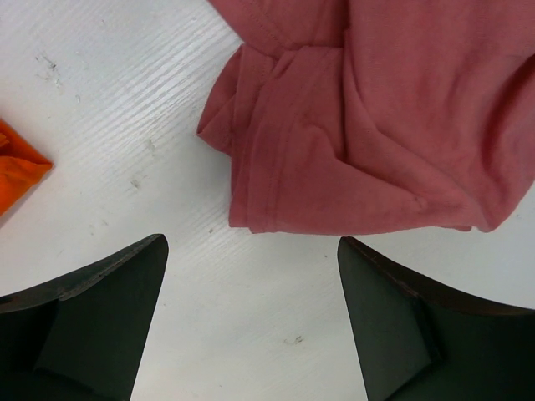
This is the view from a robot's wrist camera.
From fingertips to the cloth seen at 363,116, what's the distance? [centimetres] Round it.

10 centimeters

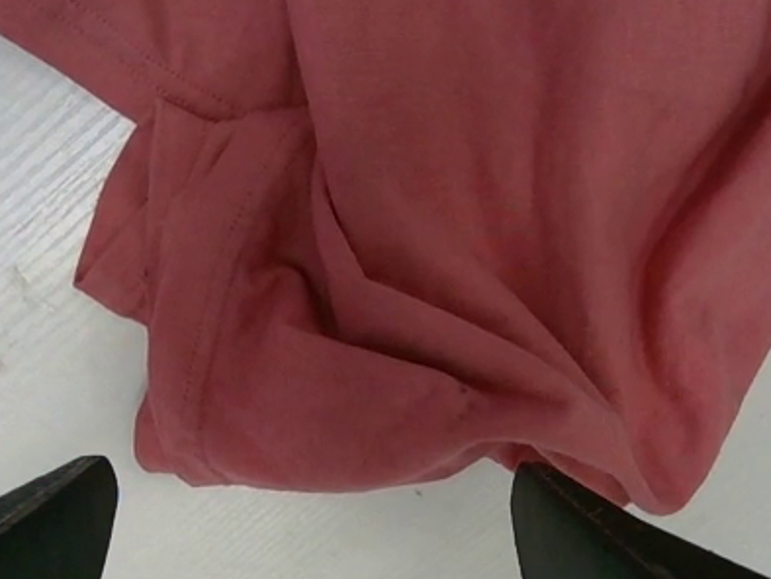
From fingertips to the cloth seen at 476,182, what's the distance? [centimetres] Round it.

11 centimeters

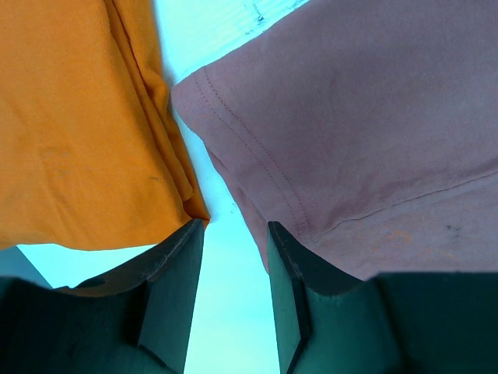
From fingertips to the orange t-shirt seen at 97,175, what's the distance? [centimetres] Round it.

10 centimeters

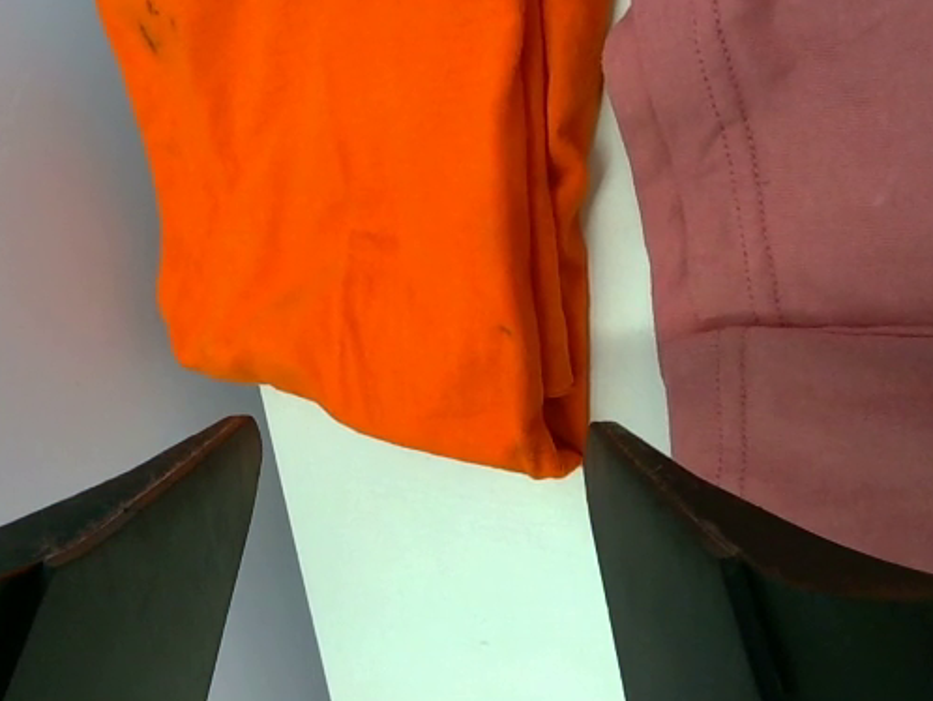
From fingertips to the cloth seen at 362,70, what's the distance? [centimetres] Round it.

15 centimeters

